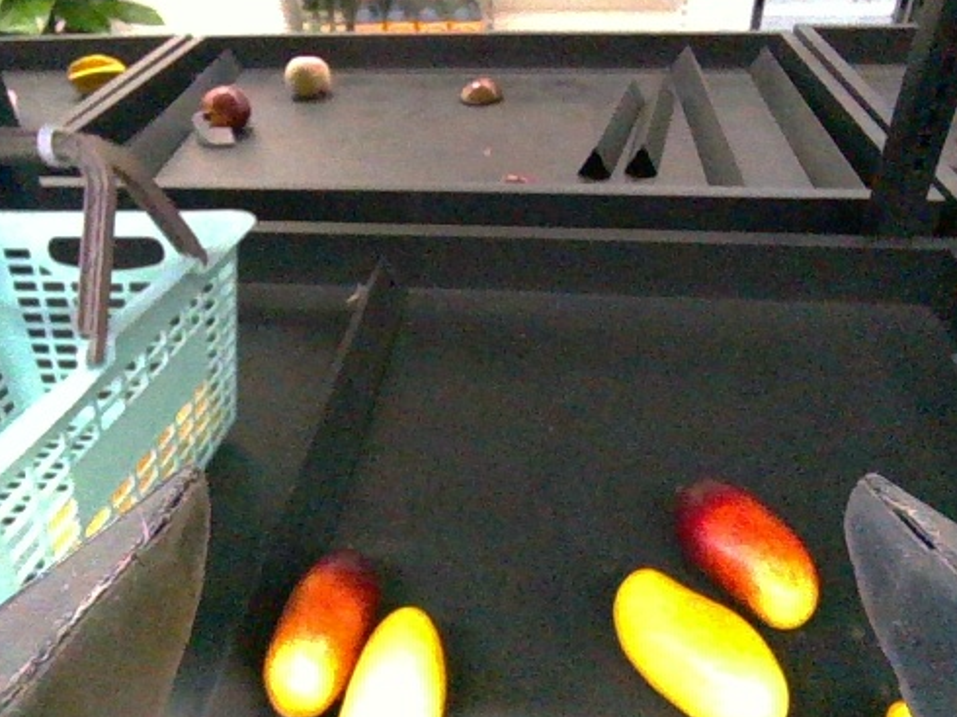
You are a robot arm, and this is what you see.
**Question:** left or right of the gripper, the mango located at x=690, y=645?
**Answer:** right

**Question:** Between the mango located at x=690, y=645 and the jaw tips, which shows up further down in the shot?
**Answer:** the mango located at x=690, y=645

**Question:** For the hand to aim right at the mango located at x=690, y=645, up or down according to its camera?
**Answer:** down

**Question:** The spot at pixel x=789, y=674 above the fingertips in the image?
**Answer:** no

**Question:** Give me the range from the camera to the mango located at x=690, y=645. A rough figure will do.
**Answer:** 465 mm

